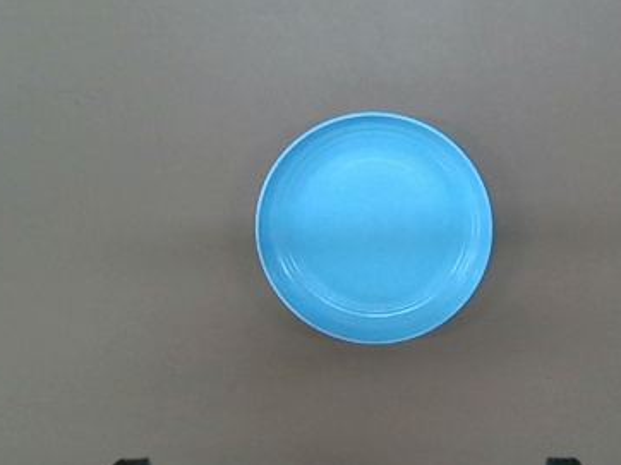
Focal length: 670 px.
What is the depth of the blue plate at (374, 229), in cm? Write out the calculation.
True span ≈ 19.9 cm
Edge pixels: (254, 228), (493, 228)
Apparent span = 493 − 254 = 239 px
Distance from the camera = focal length × true span / apparent span = 670 × 19.9 / 239 = 55.8 cm
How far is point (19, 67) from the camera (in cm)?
55.1
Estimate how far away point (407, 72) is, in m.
0.553
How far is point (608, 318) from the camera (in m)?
0.592
